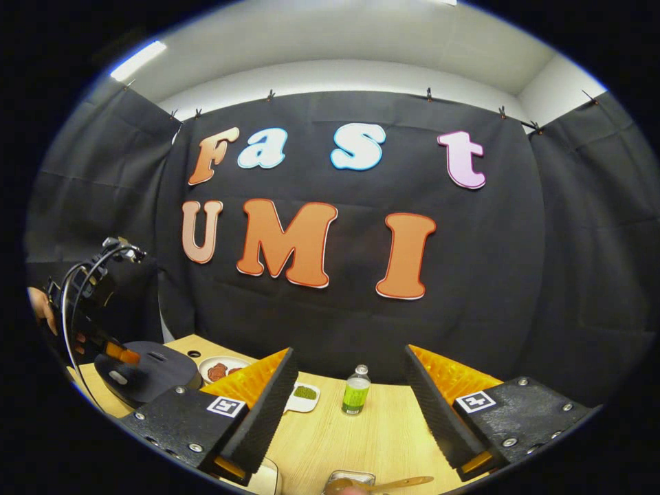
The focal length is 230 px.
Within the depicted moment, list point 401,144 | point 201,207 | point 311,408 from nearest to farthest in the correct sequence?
1. point 311,408
2. point 401,144
3. point 201,207

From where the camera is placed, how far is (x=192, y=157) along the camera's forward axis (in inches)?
34.17

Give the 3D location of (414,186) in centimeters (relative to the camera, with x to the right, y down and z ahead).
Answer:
(28.6, -23.8, 68.8)

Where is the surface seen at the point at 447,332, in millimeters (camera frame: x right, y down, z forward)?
(395, 327, 618)

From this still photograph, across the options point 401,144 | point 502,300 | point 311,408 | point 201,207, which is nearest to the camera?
point 311,408

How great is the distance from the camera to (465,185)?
65.8 cm

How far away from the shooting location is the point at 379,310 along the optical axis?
2.241 ft

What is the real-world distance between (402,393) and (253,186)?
100.0 cm

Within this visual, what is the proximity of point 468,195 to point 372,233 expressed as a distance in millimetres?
387

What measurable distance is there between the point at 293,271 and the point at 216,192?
513mm

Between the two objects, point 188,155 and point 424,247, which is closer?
point 424,247

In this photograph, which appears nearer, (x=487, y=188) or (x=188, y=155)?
(x=487, y=188)

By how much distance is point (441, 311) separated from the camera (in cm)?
63.4

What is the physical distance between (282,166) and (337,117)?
1.050 feet

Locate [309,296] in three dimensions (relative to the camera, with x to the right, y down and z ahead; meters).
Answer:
(-0.073, 0.191, 0.738)

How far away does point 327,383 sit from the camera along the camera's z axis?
61.6 centimetres

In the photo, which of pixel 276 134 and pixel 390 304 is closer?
pixel 390 304

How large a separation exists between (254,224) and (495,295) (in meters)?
0.91

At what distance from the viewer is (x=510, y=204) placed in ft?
1.99

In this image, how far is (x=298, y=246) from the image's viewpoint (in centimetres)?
74.8

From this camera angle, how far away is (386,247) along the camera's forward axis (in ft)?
2.27

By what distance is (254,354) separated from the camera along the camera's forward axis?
777 mm

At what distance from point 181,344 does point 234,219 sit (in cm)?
64.5
